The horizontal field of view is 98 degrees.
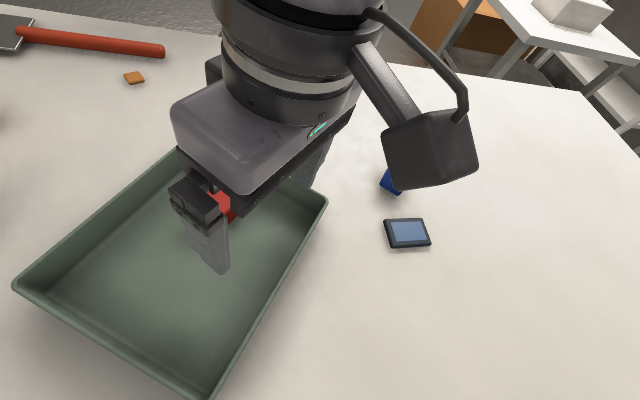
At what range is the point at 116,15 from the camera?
5.265 feet

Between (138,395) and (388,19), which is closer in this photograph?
(388,19)

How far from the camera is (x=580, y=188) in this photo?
541 millimetres

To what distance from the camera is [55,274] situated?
9.59 inches

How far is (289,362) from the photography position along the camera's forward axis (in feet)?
0.882

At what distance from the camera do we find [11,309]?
0.779 ft

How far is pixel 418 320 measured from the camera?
12.70 inches

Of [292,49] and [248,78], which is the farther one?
[248,78]

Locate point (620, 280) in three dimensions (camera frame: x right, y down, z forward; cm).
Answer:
(47.6, 12.7, 43.9)

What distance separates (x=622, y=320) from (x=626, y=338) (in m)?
0.026

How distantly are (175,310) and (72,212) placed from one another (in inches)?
6.06

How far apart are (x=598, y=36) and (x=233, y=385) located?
2.344 metres

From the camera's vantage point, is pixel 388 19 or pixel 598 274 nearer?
pixel 388 19

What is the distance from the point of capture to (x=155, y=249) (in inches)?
11.26

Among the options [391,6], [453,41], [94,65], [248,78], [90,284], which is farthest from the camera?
[391,6]

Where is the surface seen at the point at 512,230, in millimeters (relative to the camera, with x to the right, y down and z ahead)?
(303, 48, 436)

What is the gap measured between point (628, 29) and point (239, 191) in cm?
339.5

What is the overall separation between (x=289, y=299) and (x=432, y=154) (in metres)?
0.253

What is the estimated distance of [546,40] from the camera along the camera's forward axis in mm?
1315

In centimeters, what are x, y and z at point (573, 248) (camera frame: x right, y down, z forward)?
(41.1, 7.9, 44.9)

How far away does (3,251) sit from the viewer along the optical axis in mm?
257

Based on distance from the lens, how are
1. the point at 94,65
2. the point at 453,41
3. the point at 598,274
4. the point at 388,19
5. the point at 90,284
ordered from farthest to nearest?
the point at 453,41 → the point at 598,274 → the point at 94,65 → the point at 90,284 → the point at 388,19

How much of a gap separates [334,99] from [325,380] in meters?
0.263
